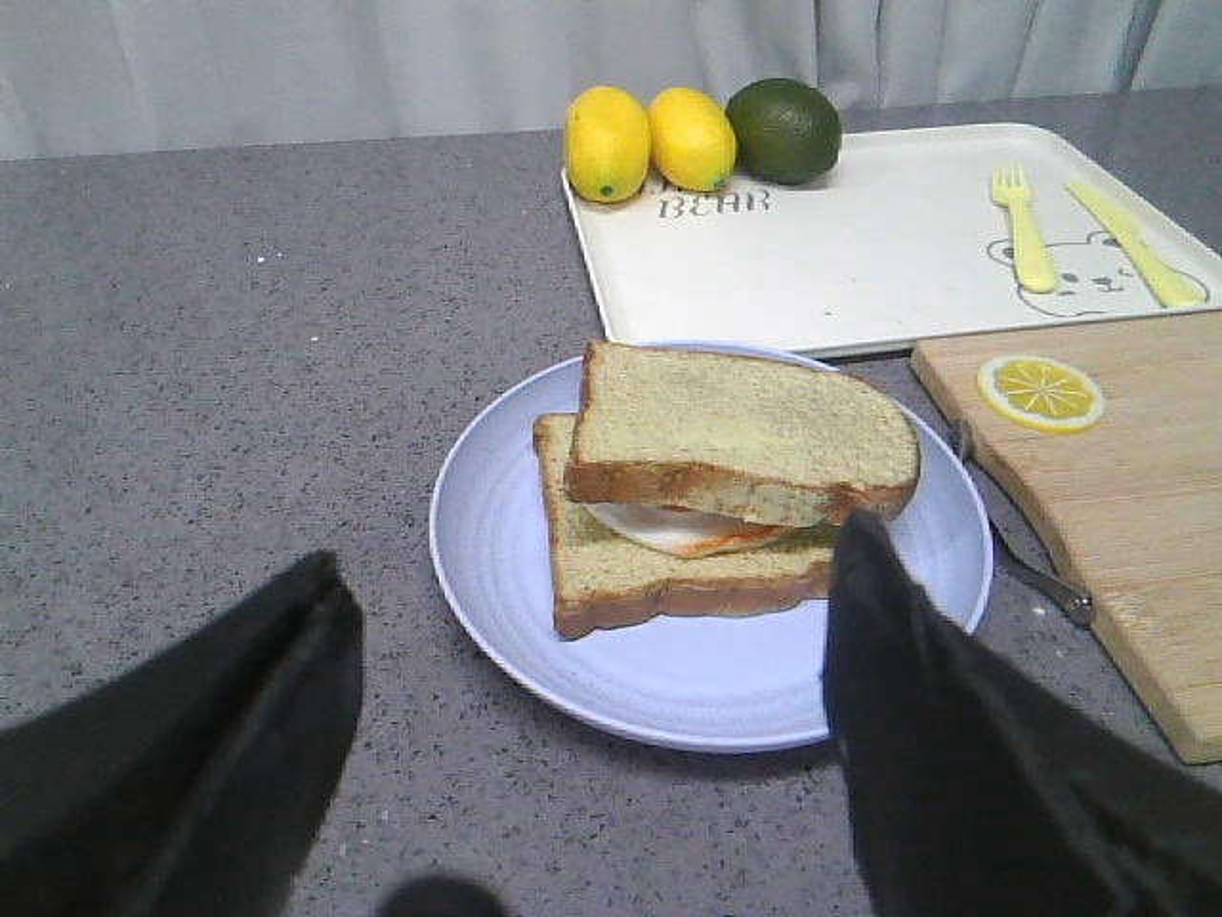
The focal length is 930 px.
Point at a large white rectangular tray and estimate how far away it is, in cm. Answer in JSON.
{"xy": [881, 256], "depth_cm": 59.6}
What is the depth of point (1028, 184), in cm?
66.5
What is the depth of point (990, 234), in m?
0.617
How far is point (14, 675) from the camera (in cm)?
35.9
